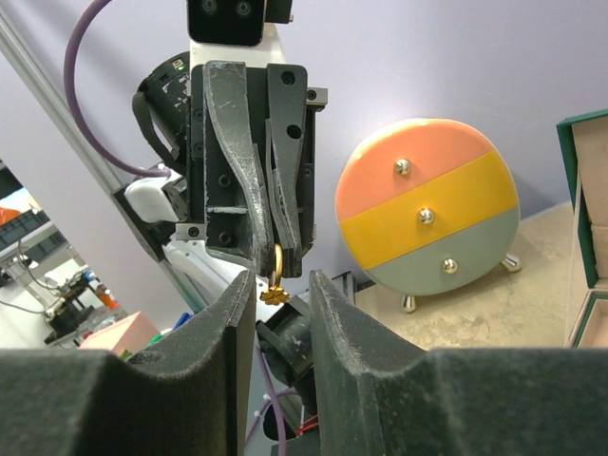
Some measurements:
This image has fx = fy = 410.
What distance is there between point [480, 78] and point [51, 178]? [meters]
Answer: ~0.808 m
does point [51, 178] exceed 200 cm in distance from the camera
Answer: nope
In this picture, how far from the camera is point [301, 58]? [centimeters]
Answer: Roughly 66.1 cm from the viewpoint.
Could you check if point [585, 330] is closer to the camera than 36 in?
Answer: yep
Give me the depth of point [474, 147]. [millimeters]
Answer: Depth: 528 mm.
